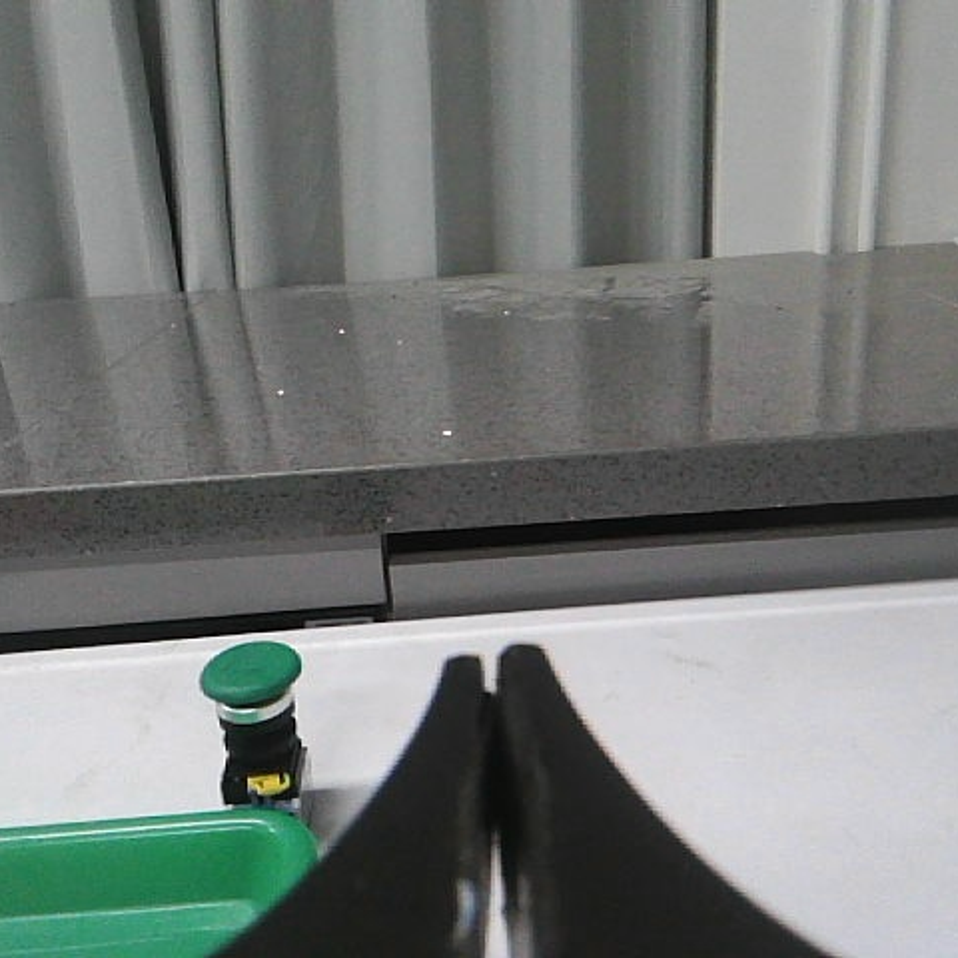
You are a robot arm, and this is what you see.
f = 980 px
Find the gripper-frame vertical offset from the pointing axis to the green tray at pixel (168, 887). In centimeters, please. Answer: down by 21.1 centimeters
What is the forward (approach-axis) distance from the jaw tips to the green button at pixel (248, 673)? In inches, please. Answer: 8.9 inches
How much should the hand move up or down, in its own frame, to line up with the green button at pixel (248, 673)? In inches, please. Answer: down by 5.5 inches
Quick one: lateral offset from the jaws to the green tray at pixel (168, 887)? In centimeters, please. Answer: left by 12.3 centimeters
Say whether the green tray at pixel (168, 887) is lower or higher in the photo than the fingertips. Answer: lower
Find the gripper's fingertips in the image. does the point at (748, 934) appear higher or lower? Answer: lower
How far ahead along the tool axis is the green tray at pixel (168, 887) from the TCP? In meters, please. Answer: 0.193 meters
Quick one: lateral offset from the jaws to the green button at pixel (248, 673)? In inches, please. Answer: left by 3.8 inches
